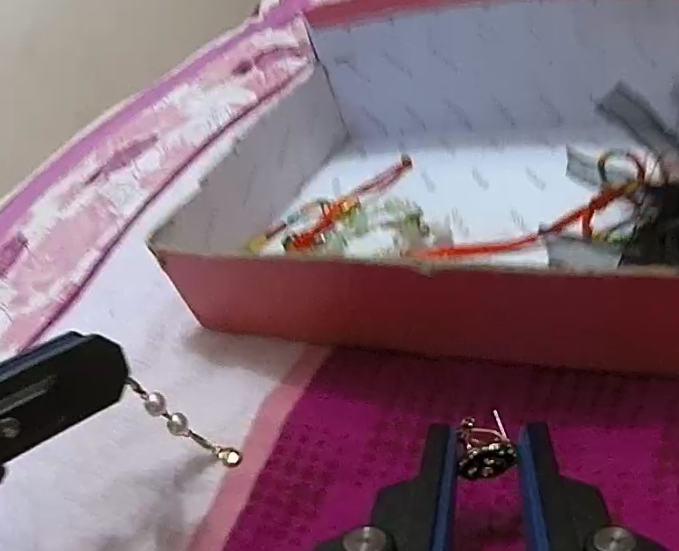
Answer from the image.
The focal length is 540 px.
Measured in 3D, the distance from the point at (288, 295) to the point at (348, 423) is 4.6 centimeters.
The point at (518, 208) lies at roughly 21.0 centimeters from the camera.
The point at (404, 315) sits 15.7 centimeters from the camera.
